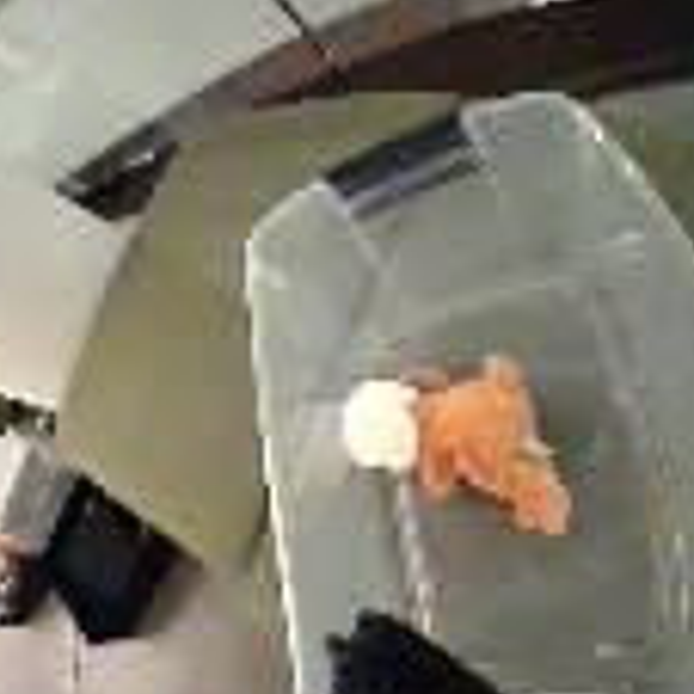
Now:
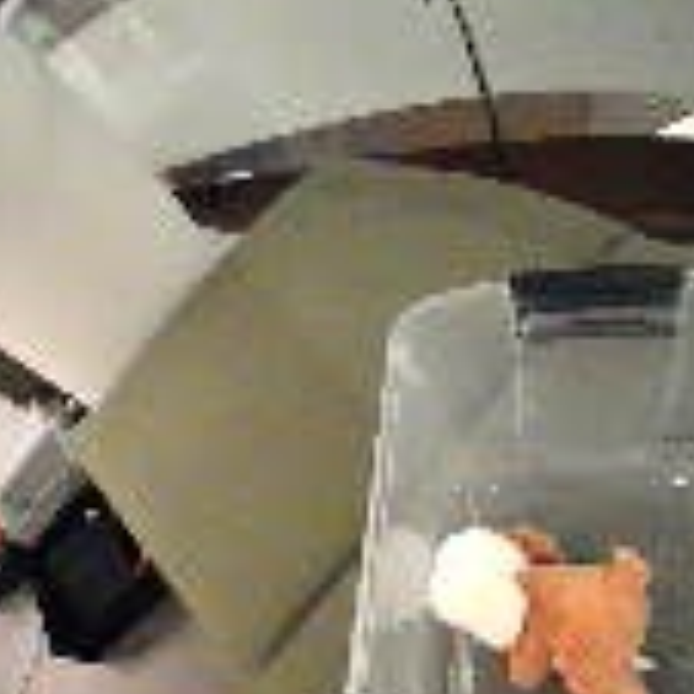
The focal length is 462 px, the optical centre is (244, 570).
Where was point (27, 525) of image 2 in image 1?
[35, 536]
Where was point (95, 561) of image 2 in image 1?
[104, 548]
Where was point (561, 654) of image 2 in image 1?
[460, 458]
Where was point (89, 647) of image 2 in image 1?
[120, 627]
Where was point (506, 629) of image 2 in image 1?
[406, 452]
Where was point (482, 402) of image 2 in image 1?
[364, 286]
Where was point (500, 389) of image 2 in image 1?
[372, 270]
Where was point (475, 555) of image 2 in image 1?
[373, 404]
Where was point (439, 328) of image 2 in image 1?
[287, 234]
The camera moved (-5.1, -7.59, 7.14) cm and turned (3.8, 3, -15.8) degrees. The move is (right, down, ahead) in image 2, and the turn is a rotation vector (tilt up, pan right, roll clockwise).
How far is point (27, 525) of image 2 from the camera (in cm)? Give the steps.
Same point in image 1: (35, 536)
Lens distortion: too large to triangulate
Estimated depth ≈ 138.4 cm
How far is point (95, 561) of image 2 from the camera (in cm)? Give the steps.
Same point in image 1: (104, 548)
Lens distortion: small
With the camera's turn undone = (104, 548) rotated by (-3.8, -3, 15.8) degrees = (85, 537)
Parallax in y = 537 - 561 = -24 px
Pixels from centre = 537 - 570 = -33 px
Depth = (focal length * move down - pixels from centre * move ahead) / parallax = (462 * (-7.59) - (-33) * 7.14) / (-24) = (-3506.58 - (-235.62)) / (-24) = -3270.96 / (-24) = 136.3 cm
